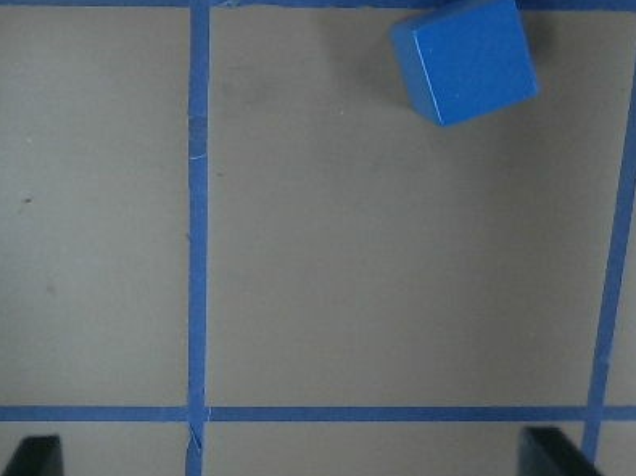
[request] Relative to the gripper, where exactly is the blue block: left/right, above/below, ahead/behind?
Options: right by 0.094 meters; down by 0.094 meters; forward by 0.199 meters | left by 0.094 meters; up by 0.094 meters; forward by 0.199 meters | left by 0.094 meters; down by 0.094 meters; forward by 0.199 meters | right by 0.094 meters; up by 0.094 meters; forward by 0.199 meters
[reply] right by 0.094 meters; up by 0.094 meters; forward by 0.199 meters
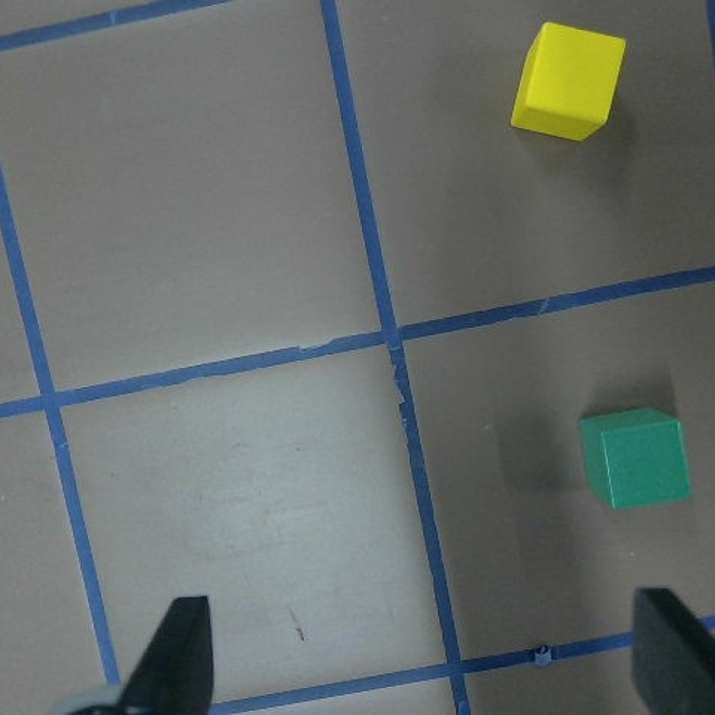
[request] Relative to the gripper, where exactly is the yellow cube at pixel column 572, row 66: left/right, above/below, ahead/behind?
Options: left by 0.106 meters; up by 0.199 meters; forward by 0.262 meters | right by 0.106 meters; up by 0.199 meters; forward by 0.262 meters | right by 0.106 meters; down by 0.199 meters; forward by 0.262 meters | left by 0.106 meters; down by 0.199 meters; forward by 0.262 meters
[reply] right by 0.106 meters; up by 0.199 meters; forward by 0.262 meters
